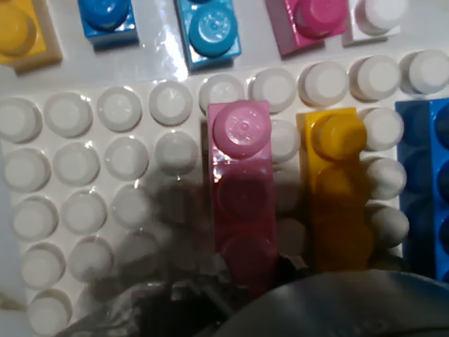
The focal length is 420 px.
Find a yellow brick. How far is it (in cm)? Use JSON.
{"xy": [17, 29], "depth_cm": 23.6}
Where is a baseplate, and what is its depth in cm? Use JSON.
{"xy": [181, 240], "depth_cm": 27.4}
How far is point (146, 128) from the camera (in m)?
0.27
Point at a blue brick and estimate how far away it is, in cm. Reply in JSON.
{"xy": [207, 15], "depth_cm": 23.4}
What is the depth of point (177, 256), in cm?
27.4
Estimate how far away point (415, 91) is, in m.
0.26
